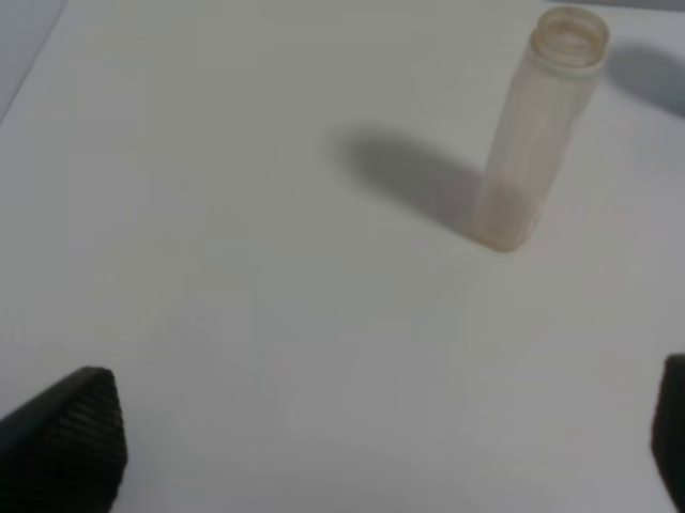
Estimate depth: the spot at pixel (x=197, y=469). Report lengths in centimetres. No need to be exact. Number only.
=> 33
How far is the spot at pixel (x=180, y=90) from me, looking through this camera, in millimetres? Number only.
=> 506
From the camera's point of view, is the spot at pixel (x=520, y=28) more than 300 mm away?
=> yes
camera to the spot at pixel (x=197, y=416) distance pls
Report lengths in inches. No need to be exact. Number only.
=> 14
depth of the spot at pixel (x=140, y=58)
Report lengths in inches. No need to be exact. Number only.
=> 21
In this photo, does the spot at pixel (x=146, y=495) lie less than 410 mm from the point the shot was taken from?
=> yes
